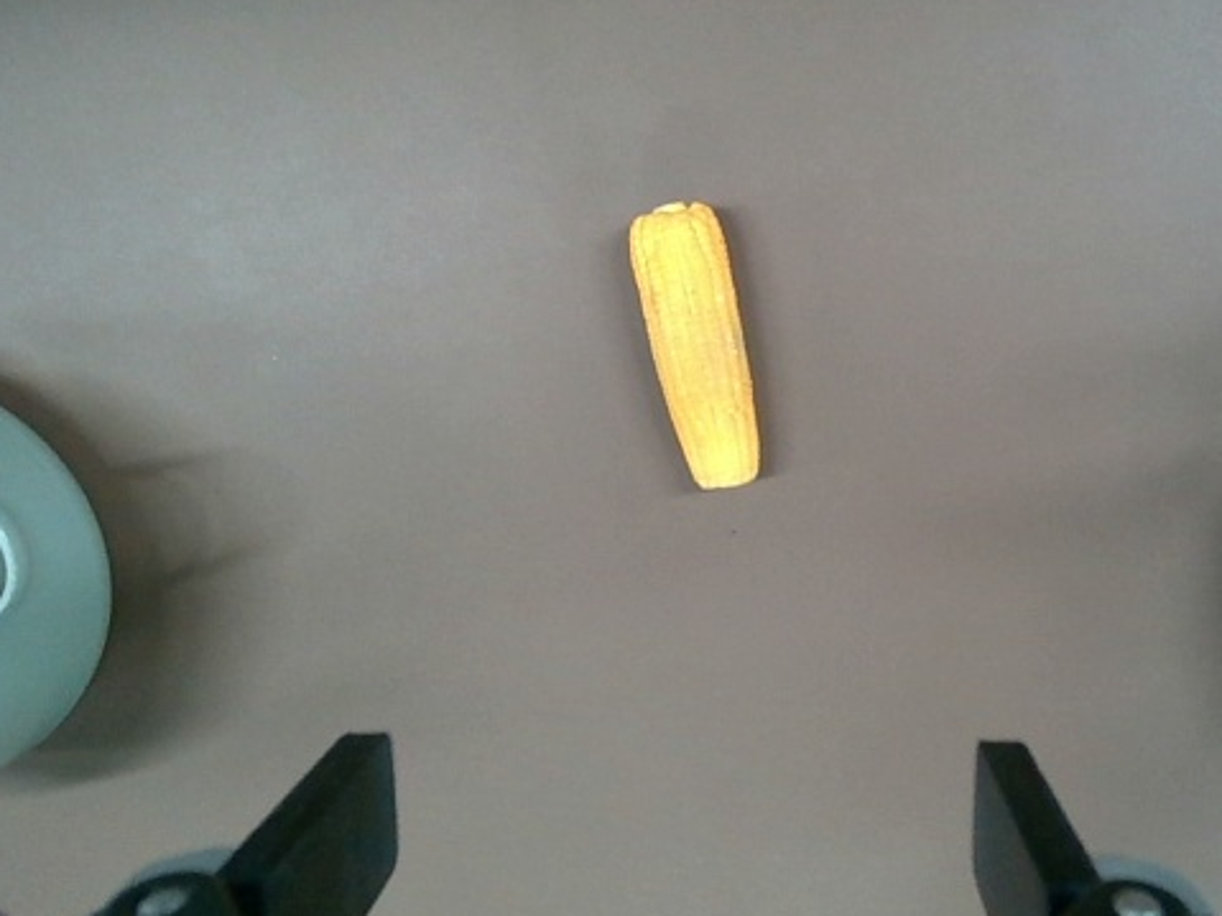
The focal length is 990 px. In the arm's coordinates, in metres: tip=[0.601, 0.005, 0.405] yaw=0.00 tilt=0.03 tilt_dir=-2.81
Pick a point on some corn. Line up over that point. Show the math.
Corn: pixel (677, 246)
Going straight down, the gripper lands at: (754, 424)
Error right in the picture ≈ -0.039 m
Error up in the picture ≈ 0.097 m
Picture right, in the arm's axes = (cos(yaw), sin(yaw)) = (cos(0.00), sin(0.00)) = (1.000, 0.000)
Picture up, in the arm's axes = (-sin(yaw), cos(yaw)) = (0.000, 1.000)
Move = error right · picture right + error up · picture up = -0.039 · (1.000, 0.000) + 0.097 · (0.000, 1.000) = (-0.039, 0.097) m
Target = tip + move = (0.601, 0.005) + (-0.039, 0.097) = (0.562, 0.102) m
Length of the move = √((-0.039)² + 0.097²) = 0.105 m
Lined up already (within 0.02 m)? 0.105 ≥ 0.02, so no
